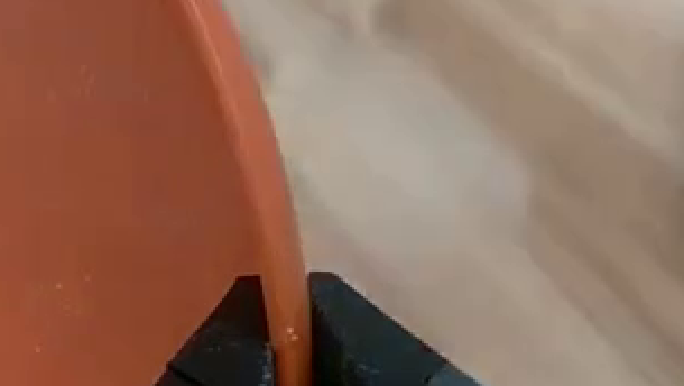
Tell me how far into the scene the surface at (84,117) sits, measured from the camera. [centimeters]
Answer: Its depth is about 12.8 cm.
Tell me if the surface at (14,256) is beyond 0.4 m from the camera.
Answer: No
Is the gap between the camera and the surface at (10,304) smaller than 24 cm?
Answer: Yes
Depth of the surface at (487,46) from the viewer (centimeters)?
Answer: I'd say 34.2 cm.
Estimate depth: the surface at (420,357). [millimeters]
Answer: 80 mm.
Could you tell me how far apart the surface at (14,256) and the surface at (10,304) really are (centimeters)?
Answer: About 1.1 cm, straight-line.
